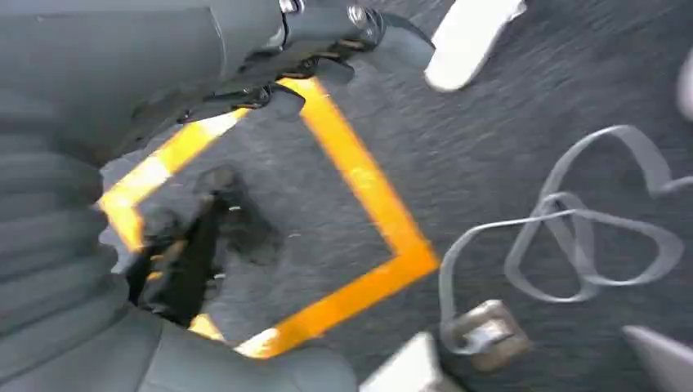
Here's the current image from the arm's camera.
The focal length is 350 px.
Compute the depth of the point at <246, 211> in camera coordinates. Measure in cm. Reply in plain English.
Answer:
The distance from the camera to the point at <246, 211> is 51.6 centimeters.
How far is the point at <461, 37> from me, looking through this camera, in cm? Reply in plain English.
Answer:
The camera sees the point at <461, 37> at a depth of 42.8 centimeters.
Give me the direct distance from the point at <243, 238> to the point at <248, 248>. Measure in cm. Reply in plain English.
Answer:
Measured point to point, the point at <243, 238> and the point at <248, 248> are 1.6 centimeters apart.
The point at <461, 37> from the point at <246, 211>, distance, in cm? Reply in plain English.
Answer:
As the crow flies, the point at <461, 37> to the point at <246, 211> is 37.3 centimeters.
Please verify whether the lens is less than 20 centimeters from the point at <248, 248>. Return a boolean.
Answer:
False
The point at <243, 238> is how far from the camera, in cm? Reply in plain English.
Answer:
The camera is separated from the point at <243, 238> by 52.2 centimeters.
